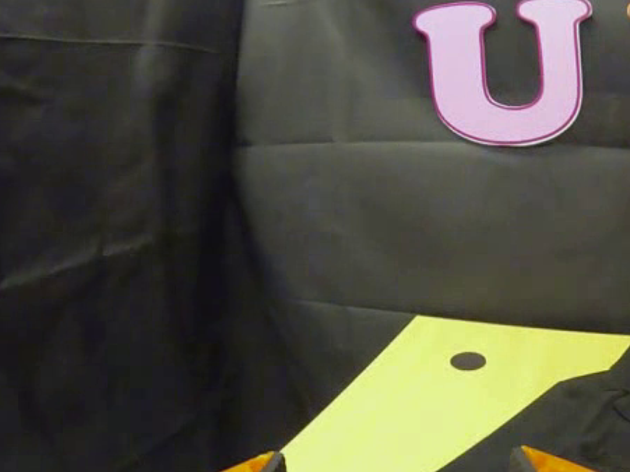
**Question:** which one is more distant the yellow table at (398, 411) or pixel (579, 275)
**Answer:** pixel (579, 275)

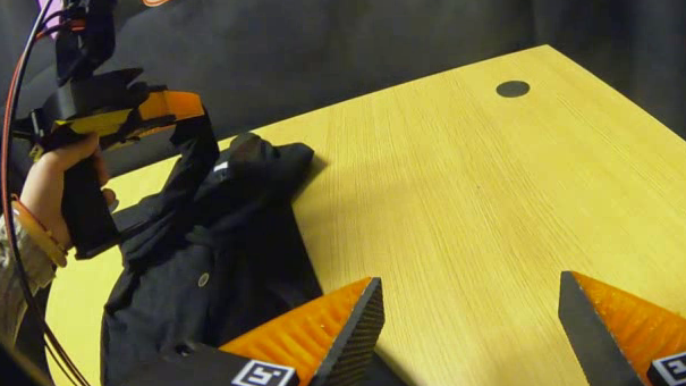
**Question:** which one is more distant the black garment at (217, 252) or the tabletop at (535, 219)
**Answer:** the black garment

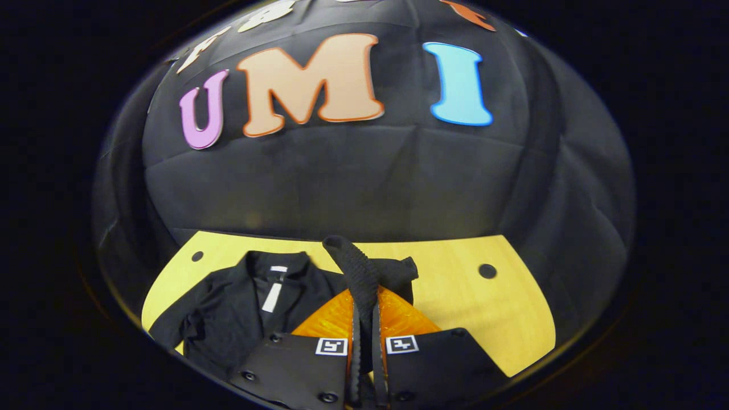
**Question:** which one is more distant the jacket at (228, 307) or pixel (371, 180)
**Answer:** pixel (371, 180)

